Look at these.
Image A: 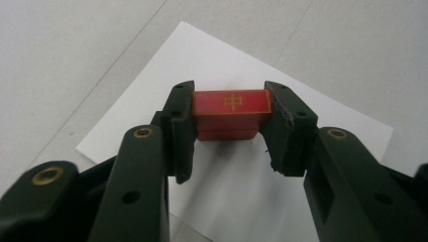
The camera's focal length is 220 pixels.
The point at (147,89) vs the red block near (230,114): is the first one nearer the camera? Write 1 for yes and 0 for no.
0
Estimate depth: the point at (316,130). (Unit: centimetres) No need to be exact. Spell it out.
Eight centimetres.
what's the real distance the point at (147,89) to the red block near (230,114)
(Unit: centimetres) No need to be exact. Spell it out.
Seven centimetres.
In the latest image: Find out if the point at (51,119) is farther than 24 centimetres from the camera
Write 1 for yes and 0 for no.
0
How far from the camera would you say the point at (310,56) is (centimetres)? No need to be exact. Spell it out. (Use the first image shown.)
Fourteen centimetres.
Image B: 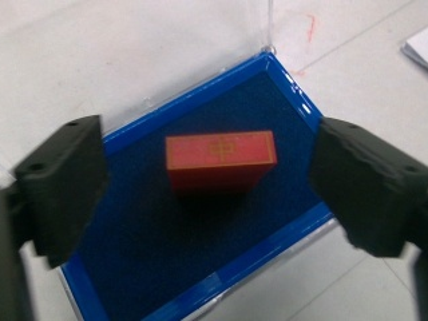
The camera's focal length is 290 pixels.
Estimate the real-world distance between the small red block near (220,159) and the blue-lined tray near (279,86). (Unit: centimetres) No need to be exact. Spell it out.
Seven centimetres.
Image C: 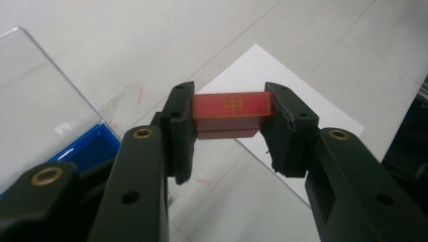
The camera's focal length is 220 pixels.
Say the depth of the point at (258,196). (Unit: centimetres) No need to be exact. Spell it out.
Nineteen centimetres.
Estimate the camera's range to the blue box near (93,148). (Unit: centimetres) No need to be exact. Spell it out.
Seventeen centimetres.
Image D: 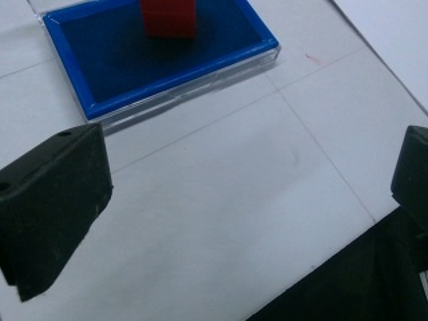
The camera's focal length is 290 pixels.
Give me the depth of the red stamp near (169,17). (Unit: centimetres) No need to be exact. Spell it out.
Eighteen centimetres.
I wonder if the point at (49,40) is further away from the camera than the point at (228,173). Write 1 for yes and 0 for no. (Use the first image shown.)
1
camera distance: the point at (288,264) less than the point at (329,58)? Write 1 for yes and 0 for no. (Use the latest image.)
1
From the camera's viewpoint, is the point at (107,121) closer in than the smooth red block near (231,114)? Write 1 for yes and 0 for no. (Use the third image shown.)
0
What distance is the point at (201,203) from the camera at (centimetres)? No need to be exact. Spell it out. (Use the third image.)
Eighteen centimetres.
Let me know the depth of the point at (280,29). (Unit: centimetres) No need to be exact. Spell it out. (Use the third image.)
Twenty-seven centimetres.
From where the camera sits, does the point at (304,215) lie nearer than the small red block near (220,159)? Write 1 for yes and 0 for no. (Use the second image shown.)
0
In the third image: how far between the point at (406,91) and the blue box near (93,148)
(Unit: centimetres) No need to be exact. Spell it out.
Thirty-four centimetres.
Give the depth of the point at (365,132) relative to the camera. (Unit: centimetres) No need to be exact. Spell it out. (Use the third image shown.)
Twenty-three centimetres.
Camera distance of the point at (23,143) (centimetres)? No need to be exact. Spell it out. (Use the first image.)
Thirteen centimetres.
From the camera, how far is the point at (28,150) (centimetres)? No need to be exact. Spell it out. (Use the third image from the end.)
Fourteen centimetres.
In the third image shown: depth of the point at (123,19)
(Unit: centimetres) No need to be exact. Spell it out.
Twenty-five centimetres.
